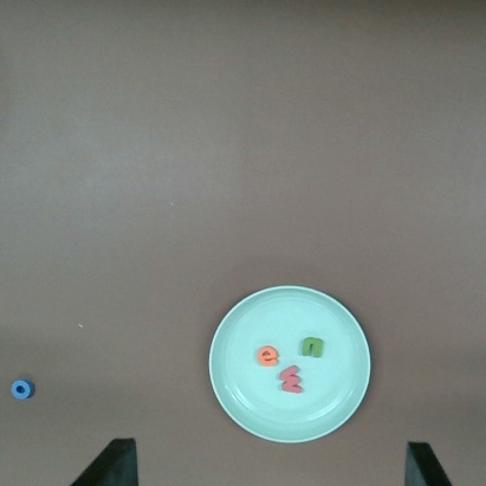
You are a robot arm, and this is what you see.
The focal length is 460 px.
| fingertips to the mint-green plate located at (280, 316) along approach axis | 408 millimetres |
